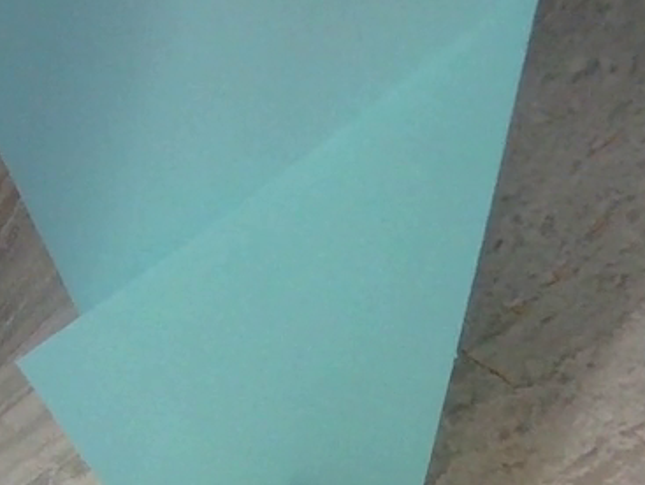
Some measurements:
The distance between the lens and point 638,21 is 11.4 cm.
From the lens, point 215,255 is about 12.1 cm away.
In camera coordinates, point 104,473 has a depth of 12.5 cm.
